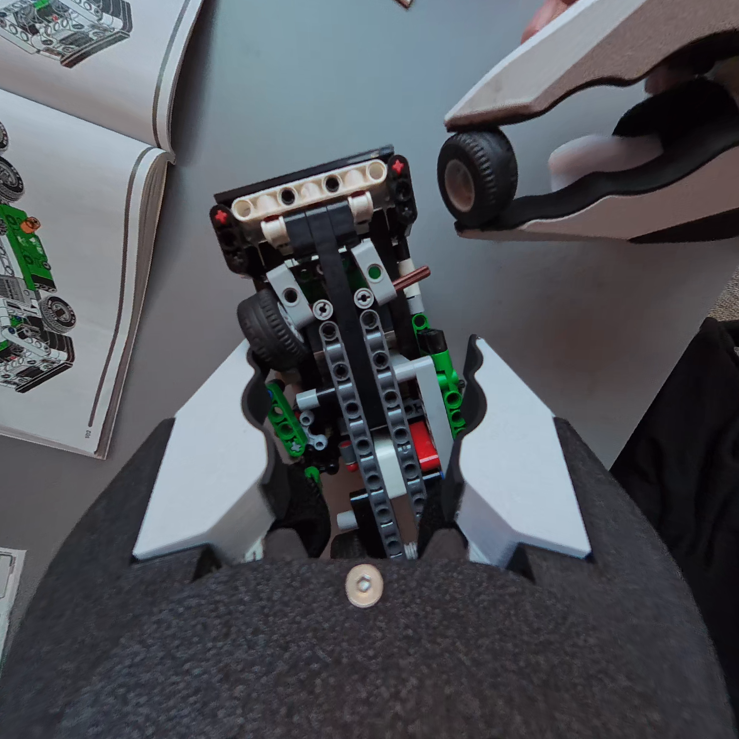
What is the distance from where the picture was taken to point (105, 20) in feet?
0.516

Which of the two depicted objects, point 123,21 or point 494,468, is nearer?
point 494,468

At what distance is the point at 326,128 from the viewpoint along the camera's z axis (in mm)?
186

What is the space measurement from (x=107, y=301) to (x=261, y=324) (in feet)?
0.470

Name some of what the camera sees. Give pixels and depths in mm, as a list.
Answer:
- loose black wheel (476, 183): 102 mm
- open instruction booklet (79, 199): 165 mm
- upside-down Lego truck (351, 399): 121 mm
- sticker sheet (7, 580): 209 mm
- bare brown axle (411, 277): 119 mm

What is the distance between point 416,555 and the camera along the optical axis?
0.437ft

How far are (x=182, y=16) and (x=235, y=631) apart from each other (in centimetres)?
26.4

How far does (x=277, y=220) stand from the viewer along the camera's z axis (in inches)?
4.27

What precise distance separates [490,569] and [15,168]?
26.7cm

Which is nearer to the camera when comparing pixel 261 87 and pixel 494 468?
pixel 494 468

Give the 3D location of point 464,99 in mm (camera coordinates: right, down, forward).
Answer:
(30, -85, 98)

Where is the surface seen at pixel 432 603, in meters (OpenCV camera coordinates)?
(0.010, 0.036, 0.048)

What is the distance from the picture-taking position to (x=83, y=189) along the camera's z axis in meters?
0.164

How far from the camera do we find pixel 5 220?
16.8cm

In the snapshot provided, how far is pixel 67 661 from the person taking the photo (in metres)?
0.045

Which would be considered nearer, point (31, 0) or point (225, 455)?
point (225, 455)

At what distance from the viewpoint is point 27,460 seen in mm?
199

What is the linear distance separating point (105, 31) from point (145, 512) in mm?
238
